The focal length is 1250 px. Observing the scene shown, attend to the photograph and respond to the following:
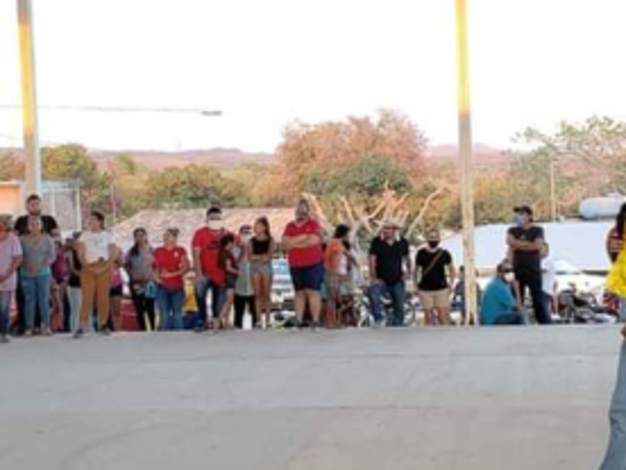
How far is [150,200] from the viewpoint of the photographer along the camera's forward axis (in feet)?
158

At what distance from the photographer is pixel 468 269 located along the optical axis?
15536mm

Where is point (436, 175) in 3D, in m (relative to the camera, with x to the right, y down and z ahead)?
(4.50, -2.14, 45.34)

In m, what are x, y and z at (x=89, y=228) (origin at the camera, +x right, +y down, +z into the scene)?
(-2.69, -0.08, 15.10)

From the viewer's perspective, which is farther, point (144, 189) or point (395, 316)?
point (144, 189)

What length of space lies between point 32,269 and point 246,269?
8.13 feet

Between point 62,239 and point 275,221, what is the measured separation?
22007 mm

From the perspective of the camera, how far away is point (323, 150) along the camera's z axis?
152ft

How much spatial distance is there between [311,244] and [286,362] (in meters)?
3.04

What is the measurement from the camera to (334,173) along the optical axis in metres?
43.4

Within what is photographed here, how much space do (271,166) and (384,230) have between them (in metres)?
34.7

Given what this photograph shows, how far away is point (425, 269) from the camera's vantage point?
14803mm

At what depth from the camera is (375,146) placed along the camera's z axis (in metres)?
45.1

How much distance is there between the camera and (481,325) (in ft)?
46.9

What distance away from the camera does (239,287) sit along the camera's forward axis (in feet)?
49.1

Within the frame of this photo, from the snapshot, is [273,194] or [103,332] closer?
[103,332]

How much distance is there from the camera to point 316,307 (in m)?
14.6

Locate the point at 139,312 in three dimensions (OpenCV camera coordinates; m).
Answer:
(-2.18, 0.97, 15.76)

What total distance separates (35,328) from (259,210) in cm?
2461

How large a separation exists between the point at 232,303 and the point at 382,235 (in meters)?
2.01
